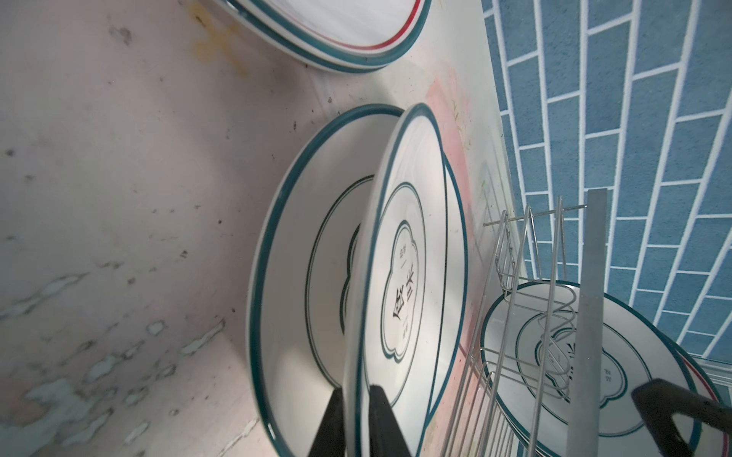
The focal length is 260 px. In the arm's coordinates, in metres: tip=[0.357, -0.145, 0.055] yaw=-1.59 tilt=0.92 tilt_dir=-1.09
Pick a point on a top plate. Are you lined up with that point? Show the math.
Top plate: at (404, 277)
Where the gripper would land, going straight down: (299, 368)
Gap right in the image ≈ 0.066 m
Gap up in the image ≈ 0.030 m
Image right, in the arm's axes = (cos(yaw), sin(yaw)) = (cos(-1.59), sin(-1.59)) = (-0.019, -1.000)
Image up, in the arm's axes = (-sin(yaw), cos(yaw)) = (1.000, -0.019)
Move = gap right × image right + gap up × image up = 0.066 × (-0.019, -1.000) + 0.030 × (1.000, -0.019) = (0.029, -0.067) m
Target = tip + move = (0.357, -0.145) + (0.029, -0.067) = (0.386, -0.212) m
Length of the move = √(0.029² + (-0.067)²) = 0.073 m
Lined up (within 0.02 m)? 0.073 ≥ 0.02, so no
